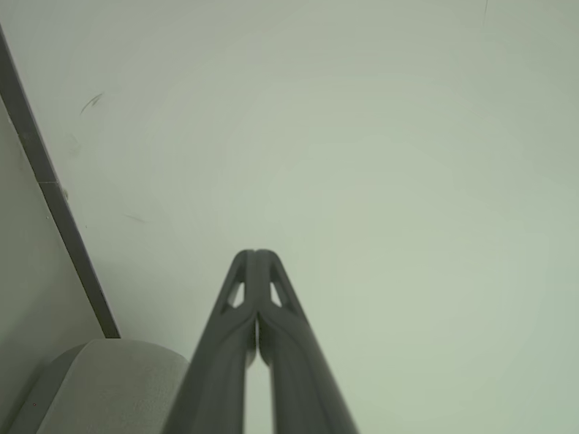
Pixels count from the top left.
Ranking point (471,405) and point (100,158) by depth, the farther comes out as point (471,405).
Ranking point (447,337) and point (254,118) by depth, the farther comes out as point (447,337).
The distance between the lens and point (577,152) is 44 centimetres.
